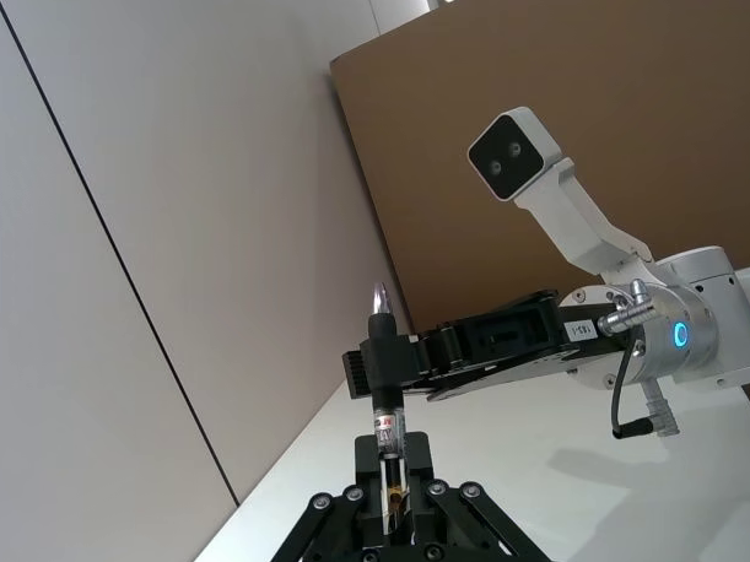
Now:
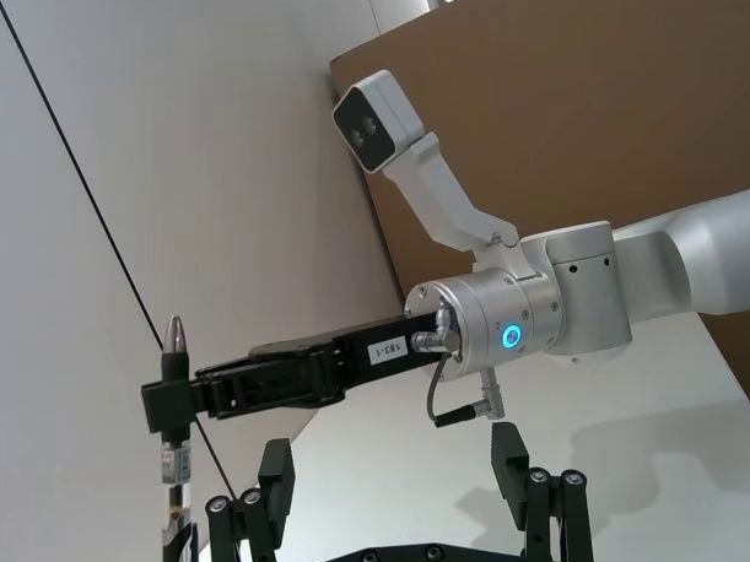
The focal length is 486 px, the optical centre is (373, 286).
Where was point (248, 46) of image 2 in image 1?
[248, 45]
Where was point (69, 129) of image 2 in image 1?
[69, 129]
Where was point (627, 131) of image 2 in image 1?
[629, 132]
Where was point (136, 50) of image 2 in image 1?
[137, 50]
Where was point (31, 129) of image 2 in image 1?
[31, 129]
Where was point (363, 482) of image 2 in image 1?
hidden
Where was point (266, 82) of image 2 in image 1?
[267, 82]
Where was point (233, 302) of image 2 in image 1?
[234, 303]
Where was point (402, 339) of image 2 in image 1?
moved
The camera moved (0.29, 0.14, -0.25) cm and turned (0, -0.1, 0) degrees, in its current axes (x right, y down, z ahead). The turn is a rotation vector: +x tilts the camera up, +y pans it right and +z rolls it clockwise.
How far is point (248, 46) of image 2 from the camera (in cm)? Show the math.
Match in image 1: (248, 45)
Lens distortion: small
Without the rotation = (248, 45) rotated by (0, 0.1, 0) degrees = (249, 45)
Parallax in x = 249 - 248 = 1 px, too small to triangulate
Estimated depth: about 74.2 cm
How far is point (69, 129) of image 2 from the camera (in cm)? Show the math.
Match in image 1: (69, 129)
Lens distortion: small
Without the rotation = (69, 129) rotated by (0, 0.1, 0) degrees = (70, 129)
Parallax in x = 70 - 69 = 1 px, too small to triangulate
Estimated depth: about 45.7 cm
